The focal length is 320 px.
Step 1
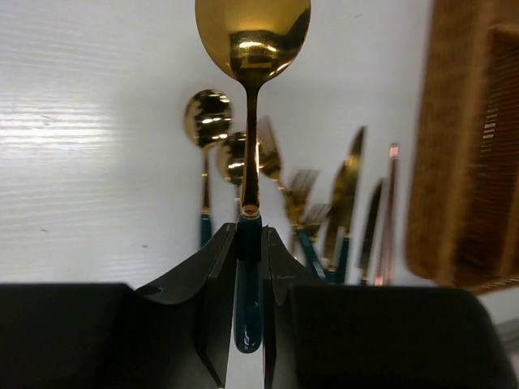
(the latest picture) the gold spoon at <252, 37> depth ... 10.8 centimeters
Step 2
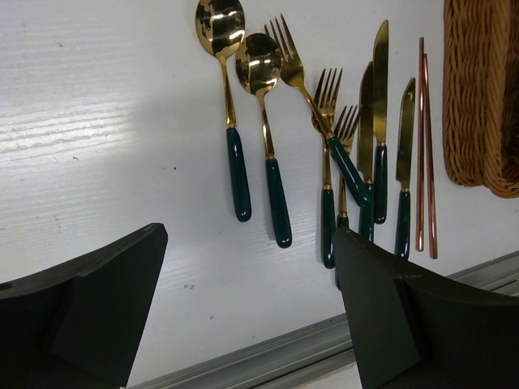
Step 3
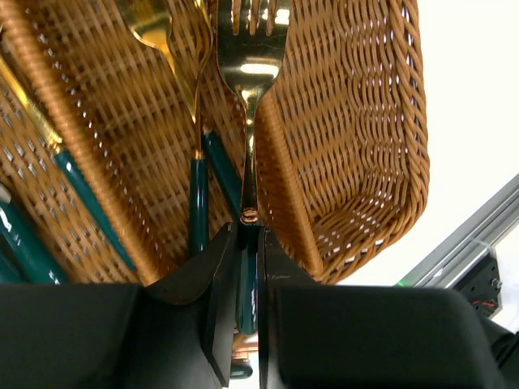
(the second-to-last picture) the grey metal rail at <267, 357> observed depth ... 33.0 centimeters
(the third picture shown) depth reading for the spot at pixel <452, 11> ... 27.2 centimeters
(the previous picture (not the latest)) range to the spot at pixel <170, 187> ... 26.3 centimeters
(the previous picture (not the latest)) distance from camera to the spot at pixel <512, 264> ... 43.3 centimeters
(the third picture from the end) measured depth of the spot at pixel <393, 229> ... 36.3 centimeters
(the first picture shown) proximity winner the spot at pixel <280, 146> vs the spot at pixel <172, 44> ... The spot at pixel <172, 44>
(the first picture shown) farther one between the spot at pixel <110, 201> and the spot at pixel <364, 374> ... The spot at pixel <110, 201>
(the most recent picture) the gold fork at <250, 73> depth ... 13.3 centimeters
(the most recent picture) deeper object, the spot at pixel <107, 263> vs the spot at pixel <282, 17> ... The spot at pixel <107, 263>
